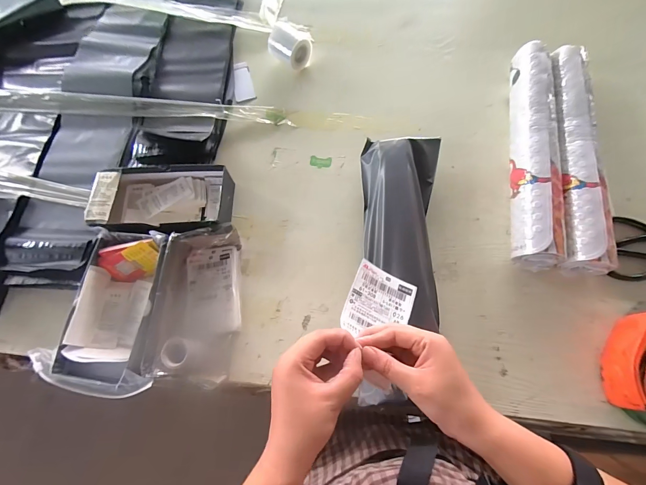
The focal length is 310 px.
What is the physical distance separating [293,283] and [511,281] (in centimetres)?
34.5

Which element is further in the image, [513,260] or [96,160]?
[96,160]

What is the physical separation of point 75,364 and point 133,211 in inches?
9.78

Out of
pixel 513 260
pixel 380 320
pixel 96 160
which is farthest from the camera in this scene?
pixel 96 160

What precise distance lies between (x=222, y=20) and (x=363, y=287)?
2.332ft

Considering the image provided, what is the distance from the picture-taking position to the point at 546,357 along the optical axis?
44.3 centimetres

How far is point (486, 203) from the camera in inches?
20.73

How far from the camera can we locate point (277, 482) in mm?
247

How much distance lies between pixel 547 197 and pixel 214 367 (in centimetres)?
55.7

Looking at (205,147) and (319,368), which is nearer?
(319,368)

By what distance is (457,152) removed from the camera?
0.56 meters

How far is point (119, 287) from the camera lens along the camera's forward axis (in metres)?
0.51

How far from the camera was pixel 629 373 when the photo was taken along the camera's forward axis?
1.277 feet

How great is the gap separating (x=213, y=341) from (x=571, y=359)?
52.3 cm

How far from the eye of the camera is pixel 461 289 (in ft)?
1.58

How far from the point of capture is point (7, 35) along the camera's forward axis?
0.70 metres

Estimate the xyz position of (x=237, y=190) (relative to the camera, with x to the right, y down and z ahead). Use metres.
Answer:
(-0.157, -0.095, 0.567)

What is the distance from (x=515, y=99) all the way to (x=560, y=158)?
14.2cm

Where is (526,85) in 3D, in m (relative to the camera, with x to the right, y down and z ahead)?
(0.358, -0.274, 0.543)

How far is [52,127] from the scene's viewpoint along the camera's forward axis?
619mm

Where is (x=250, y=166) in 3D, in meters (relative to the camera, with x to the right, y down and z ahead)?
(-0.136, -0.143, 0.582)

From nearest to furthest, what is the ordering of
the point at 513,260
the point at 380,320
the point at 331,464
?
1. the point at 380,320
2. the point at 331,464
3. the point at 513,260

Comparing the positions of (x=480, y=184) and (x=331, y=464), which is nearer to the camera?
(x=331, y=464)
